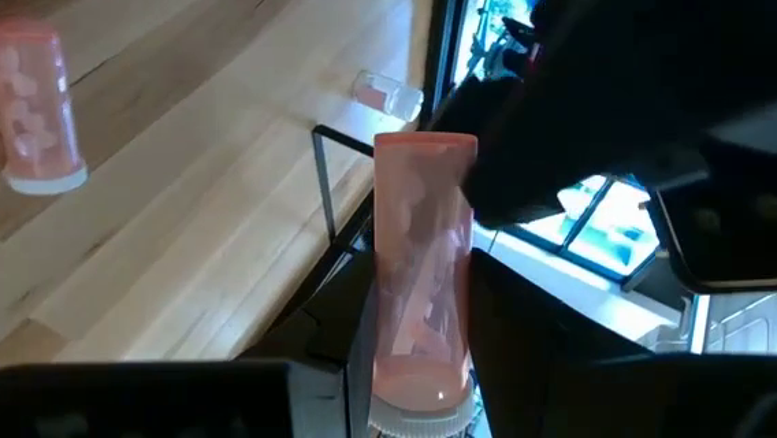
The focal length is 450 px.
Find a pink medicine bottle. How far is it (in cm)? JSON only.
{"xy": [47, 171], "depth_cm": 17.1}
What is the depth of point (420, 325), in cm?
11.0
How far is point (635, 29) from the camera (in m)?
0.080
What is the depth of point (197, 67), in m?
0.243
